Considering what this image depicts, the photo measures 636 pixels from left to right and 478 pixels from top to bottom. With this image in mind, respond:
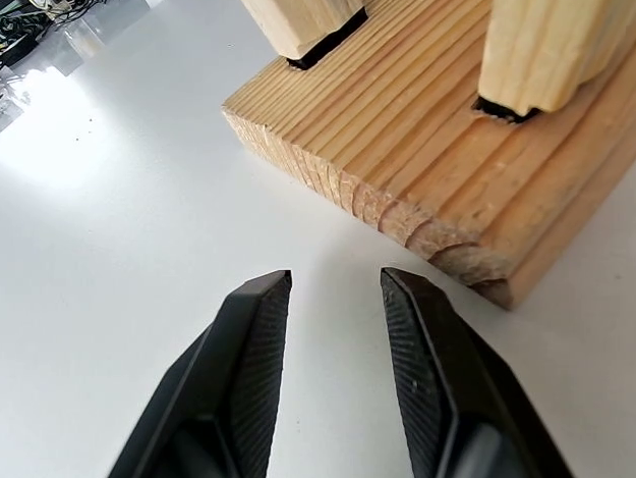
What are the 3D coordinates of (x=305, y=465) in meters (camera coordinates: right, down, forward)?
(-0.003, 0.059, 0.077)

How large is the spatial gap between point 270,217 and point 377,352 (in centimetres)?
7.8

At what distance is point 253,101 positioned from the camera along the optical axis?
162 millimetres

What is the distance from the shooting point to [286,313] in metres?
0.09

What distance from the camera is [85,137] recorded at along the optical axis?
0.899 feet

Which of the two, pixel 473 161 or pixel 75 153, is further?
pixel 75 153

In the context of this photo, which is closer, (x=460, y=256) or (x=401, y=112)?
(x=460, y=256)

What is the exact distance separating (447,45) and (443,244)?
0.09 metres

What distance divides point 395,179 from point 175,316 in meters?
0.10

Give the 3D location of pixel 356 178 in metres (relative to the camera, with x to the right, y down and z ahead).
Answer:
(0.013, -0.020, 0.105)

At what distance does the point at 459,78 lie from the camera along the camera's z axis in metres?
0.12

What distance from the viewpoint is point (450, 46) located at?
0.13 m

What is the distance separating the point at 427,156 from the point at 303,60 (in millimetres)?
93

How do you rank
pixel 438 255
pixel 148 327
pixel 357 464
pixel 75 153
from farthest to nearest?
pixel 75 153, pixel 148 327, pixel 438 255, pixel 357 464

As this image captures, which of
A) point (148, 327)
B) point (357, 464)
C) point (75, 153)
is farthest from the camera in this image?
point (75, 153)

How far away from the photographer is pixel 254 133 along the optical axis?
155 mm

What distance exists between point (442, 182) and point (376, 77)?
6.9cm

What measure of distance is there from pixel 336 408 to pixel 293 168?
101 mm

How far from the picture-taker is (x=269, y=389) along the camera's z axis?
7.0cm

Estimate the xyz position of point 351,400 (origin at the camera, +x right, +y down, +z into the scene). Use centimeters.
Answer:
(0.9, 4.4, 8.3)

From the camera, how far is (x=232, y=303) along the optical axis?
0.07 meters

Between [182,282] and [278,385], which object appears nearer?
[278,385]

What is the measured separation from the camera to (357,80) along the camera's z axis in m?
0.14
